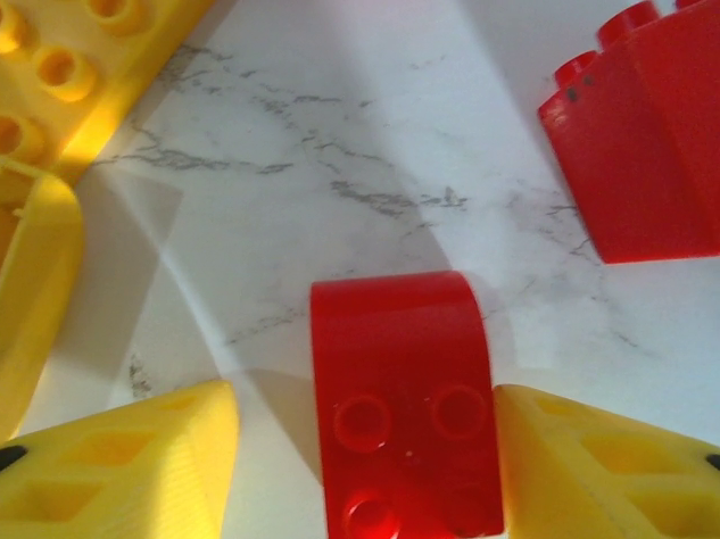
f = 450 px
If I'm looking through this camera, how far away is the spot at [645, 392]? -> Approx. 4 inches
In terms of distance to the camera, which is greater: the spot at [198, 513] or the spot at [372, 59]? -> The spot at [372, 59]
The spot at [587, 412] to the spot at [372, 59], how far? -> Approx. 3 inches
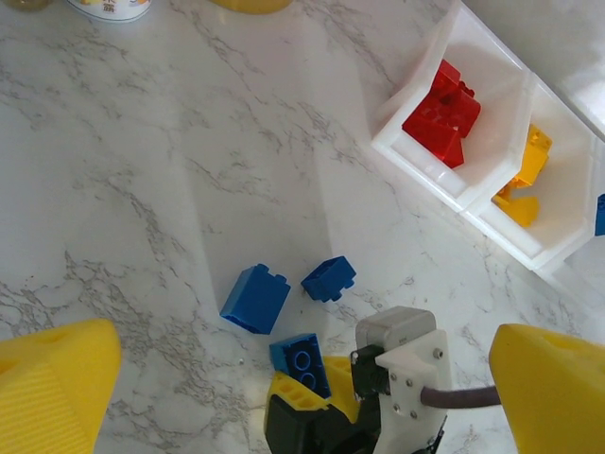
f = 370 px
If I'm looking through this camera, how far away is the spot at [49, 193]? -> Approx. 10 inches
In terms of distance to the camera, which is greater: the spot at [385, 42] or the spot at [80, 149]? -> The spot at [385, 42]
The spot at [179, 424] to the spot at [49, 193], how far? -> Approx. 7 inches
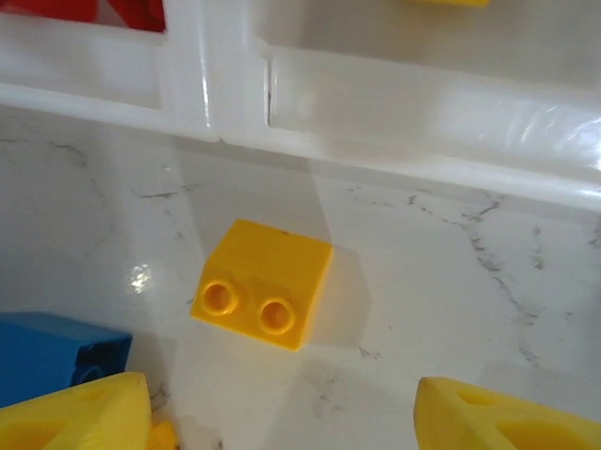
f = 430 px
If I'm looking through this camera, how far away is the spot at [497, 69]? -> Approx. 6 inches
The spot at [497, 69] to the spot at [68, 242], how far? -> Approx. 6 inches
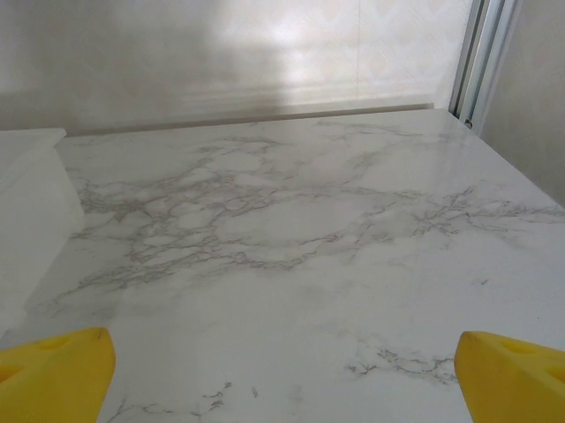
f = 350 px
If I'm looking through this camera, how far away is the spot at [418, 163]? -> Approx. 14 inches
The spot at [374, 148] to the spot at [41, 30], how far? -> Approx. 16 inches
